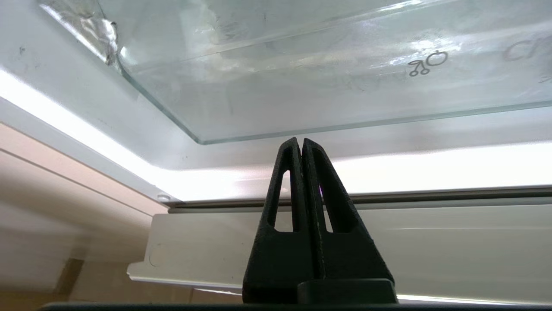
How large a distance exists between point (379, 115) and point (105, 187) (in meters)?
0.31

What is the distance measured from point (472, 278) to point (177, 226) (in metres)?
0.22

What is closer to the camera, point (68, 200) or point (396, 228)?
point (396, 228)

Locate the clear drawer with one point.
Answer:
(302, 91)

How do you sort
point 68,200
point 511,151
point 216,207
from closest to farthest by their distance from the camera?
point 511,151, point 216,207, point 68,200

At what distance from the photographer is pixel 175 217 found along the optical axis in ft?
0.83

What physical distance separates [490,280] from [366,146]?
10.4cm

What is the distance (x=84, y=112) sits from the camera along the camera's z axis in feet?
0.58

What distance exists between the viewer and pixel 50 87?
0.16 m

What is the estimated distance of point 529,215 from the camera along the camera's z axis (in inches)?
6.62

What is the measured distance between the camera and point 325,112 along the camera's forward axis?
182 millimetres

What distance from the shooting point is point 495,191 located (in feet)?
0.58

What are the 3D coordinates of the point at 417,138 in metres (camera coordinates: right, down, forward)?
(0.083, -0.010, 0.164)

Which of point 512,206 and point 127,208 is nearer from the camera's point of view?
point 512,206

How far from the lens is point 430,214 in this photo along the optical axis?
0.19 m

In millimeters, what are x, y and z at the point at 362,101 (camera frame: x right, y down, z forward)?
(53, -33, 171)

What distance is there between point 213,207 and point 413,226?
16.0 centimetres

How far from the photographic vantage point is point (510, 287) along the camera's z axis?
155mm
